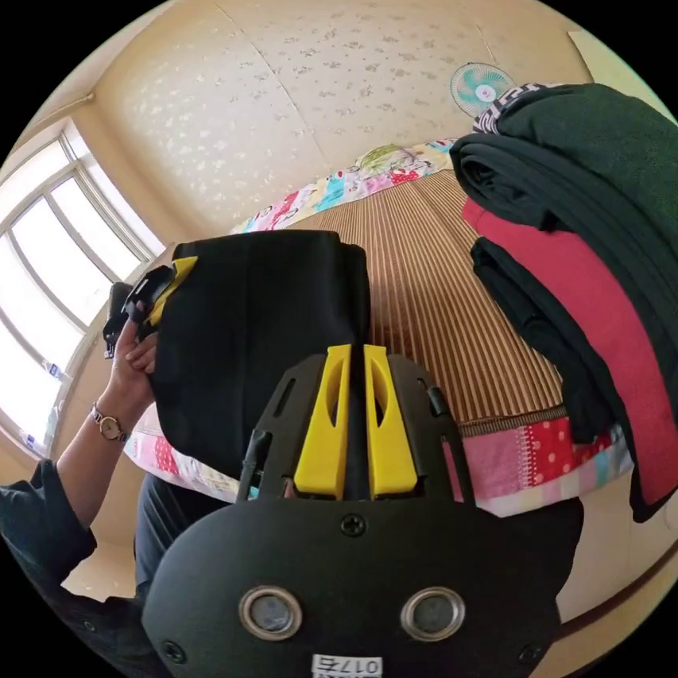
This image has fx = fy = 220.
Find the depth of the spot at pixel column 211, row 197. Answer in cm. 137.8
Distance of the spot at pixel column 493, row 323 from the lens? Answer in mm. 220
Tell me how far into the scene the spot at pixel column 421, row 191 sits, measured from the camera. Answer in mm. 556
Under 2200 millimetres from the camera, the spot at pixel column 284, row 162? yes
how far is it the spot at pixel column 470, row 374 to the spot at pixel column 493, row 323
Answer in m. 0.073
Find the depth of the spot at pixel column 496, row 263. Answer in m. 0.231
